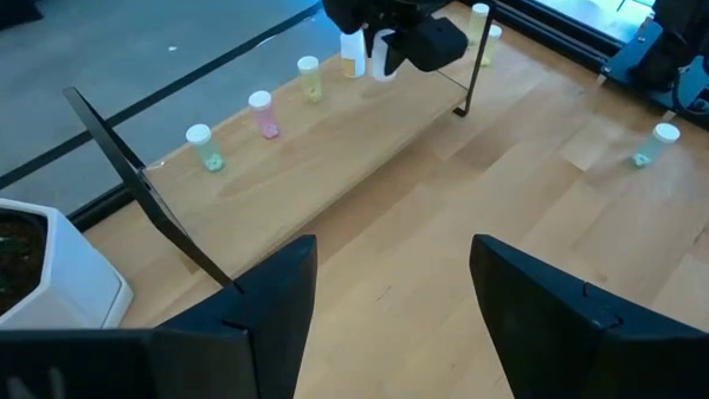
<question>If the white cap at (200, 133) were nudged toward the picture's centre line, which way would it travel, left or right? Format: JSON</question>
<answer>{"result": "right"}</answer>
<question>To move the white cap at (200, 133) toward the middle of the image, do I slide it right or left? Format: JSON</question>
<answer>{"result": "right"}</answer>
